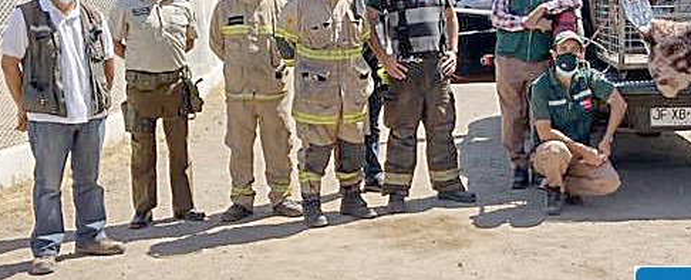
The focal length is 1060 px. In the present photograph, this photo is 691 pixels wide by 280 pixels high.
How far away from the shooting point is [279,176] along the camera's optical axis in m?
7.15

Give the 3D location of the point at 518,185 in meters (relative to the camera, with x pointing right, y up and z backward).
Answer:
(1.27, -0.34, -7.72)

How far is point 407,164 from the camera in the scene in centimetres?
717

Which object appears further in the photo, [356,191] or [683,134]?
[683,134]

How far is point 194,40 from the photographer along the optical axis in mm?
7207

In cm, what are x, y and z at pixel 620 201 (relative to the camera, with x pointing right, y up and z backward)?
(191, -43, -722)

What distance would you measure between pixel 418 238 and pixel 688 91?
216 centimetres

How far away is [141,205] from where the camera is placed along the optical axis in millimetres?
7170

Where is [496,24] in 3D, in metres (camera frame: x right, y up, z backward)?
(1.07, 0.82, -7.42)

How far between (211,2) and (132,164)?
1090cm

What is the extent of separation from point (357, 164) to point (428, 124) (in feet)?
2.01

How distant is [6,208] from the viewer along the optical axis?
7962mm

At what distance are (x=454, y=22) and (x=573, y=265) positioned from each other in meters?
2.18

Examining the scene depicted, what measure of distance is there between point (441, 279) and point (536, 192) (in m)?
2.16

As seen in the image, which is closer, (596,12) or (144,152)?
(144,152)

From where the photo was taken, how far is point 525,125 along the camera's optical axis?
7.68 meters

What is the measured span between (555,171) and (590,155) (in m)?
0.26

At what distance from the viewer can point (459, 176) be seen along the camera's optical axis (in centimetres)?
789

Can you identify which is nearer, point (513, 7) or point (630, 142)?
point (513, 7)

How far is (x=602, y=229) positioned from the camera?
6.44 meters

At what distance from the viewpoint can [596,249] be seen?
5984 mm
